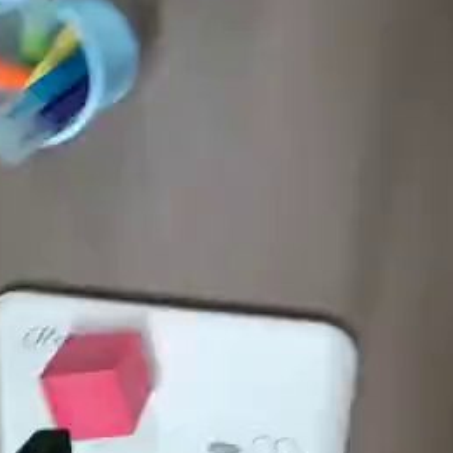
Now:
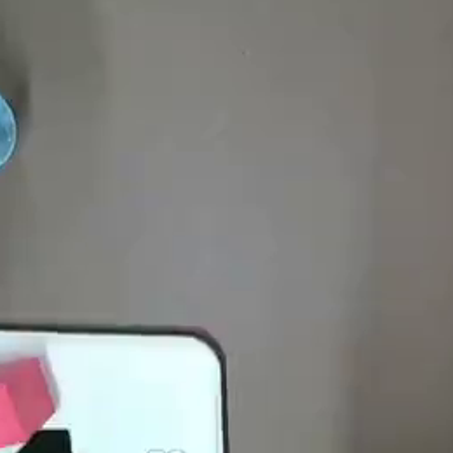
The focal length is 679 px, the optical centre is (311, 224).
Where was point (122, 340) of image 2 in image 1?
[242, 320]
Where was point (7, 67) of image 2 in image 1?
out of view
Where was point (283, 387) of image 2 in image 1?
[418, 381]
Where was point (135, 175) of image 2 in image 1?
[281, 132]
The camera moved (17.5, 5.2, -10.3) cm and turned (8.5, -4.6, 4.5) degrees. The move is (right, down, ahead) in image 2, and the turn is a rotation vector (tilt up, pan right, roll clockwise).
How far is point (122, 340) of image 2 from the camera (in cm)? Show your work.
In image 1: (242, 320)
Lens distortion: small
Corrected for the turn = (242, 320) rotated by (-8.5, 4.6, -4.5) degrees = (307, 428)
Disparity in x = 307 − 122 = 185 px
Pixels from centre = 307 − 311 = -4 px
Depth = (focal length × move right − pixels from centre × move ahead) / disparity = (679 × 17.5 − (-4) × (-10.3)) / 185 = (11882.5 − 41.2) / 185 = 11841.3 / 185 = 64.0 cm
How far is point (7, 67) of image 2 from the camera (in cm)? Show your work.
In image 1: out of view, so can't triangulate
Depth ≈ 59.9 cm
